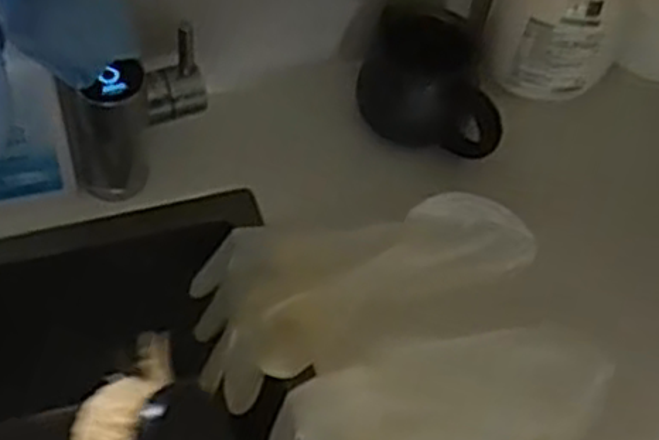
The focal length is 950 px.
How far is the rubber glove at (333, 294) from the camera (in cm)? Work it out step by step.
Edge pixels: (200, 378), (516, 214)
Actual span ≈ 21.9 cm
Span in the image = sqrt((516 - 200)^2 + (378 - 214)^2) = 356 px
Distance = focal length * actual span / span in the image = 950 * 21.9 / 356 = 58.4 cm
